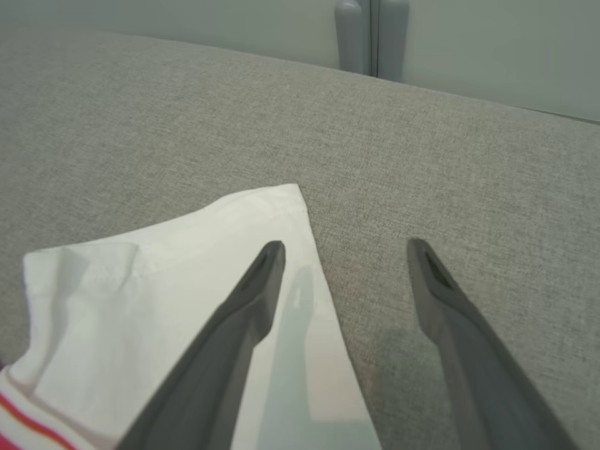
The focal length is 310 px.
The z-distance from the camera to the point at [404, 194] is 5.8 inches.
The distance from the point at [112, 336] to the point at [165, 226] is 2.0 inches.
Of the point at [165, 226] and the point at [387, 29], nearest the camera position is the point at [165, 226].
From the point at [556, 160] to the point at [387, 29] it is 13.9 inches.
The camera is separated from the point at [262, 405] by 4.7 inches.
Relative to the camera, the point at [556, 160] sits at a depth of 5.7 inches.
